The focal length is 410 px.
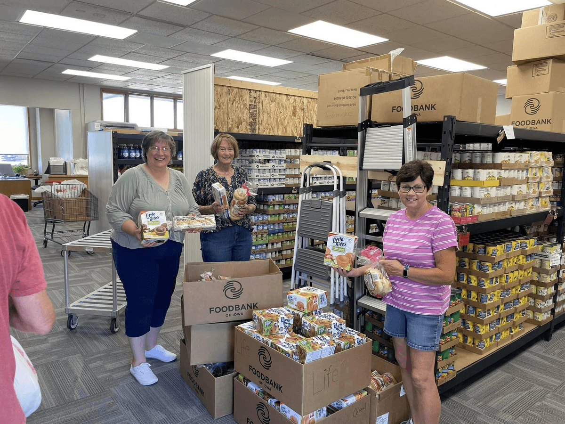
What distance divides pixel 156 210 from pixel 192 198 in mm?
373

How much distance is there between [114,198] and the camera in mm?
2504

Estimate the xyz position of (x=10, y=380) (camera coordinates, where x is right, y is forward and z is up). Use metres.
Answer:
(-0.68, 1.01, -0.42)

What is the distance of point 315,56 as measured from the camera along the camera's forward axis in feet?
26.5

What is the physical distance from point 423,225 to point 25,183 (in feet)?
36.9

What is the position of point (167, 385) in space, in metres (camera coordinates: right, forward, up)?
(-0.77, 2.73, -1.17)

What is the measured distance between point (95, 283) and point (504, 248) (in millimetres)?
4285

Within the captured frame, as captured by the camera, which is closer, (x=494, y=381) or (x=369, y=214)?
(x=369, y=214)

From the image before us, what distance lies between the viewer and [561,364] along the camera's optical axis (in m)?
3.18

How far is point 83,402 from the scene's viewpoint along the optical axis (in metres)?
2.53

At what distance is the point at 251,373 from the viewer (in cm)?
217

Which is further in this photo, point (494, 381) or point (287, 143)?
point (287, 143)

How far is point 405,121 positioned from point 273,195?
9.17 feet

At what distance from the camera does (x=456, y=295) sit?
2.57 meters

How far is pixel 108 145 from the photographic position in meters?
6.01

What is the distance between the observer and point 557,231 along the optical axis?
149 inches

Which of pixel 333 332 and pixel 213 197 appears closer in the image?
pixel 333 332

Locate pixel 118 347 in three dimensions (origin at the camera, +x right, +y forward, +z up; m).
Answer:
(-1.32, 3.27, -1.09)

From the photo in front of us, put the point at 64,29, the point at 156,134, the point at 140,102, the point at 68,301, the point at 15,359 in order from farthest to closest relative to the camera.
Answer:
the point at 140,102 → the point at 64,29 → the point at 68,301 → the point at 156,134 → the point at 15,359

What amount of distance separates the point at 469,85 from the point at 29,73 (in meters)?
11.6

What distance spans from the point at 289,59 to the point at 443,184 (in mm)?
6956

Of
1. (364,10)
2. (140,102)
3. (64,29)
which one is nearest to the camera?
(364,10)

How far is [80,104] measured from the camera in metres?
12.1
